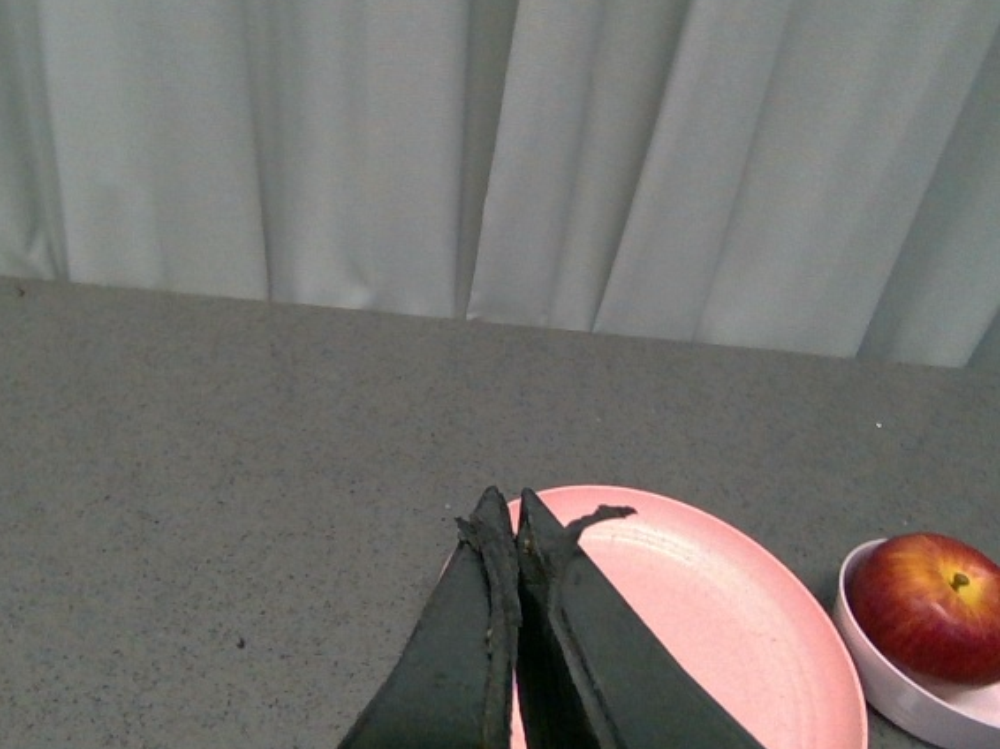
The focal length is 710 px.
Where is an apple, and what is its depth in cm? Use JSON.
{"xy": [923, 594], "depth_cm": 36.6}
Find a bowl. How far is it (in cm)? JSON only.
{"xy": [951, 716], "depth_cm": 34.6}
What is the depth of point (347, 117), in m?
0.60
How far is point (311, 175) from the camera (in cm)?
63.9
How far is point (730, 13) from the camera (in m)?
0.53
